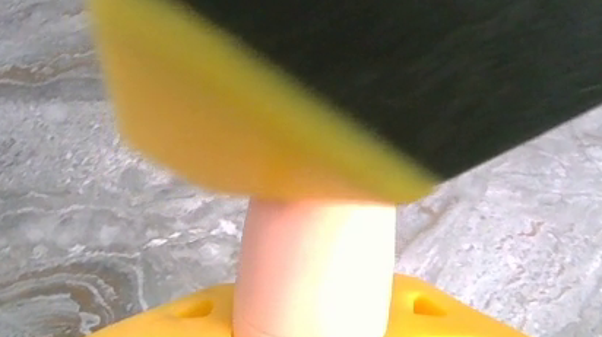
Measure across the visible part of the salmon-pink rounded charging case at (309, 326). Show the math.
True size ≈ 1.9 cm
Edge pixels: (232, 322), (384, 330)
Size in pixels = √((384 − 232)² + (330 − 322)²) = 152 px
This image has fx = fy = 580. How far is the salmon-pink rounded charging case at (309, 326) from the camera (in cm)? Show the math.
Distance from the camera = focal length × true size ÷ size in pixels = 580 × 1.9 ÷ 152 = 7.2 cm
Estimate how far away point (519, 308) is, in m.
0.254
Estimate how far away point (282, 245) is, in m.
0.068
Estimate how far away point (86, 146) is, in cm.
27.7
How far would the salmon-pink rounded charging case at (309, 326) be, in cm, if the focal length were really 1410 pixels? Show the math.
Distance from the camera = focal length × true size ÷ size in pixels = 1410 × 1.9 ÷ 152 = 17.6 cm
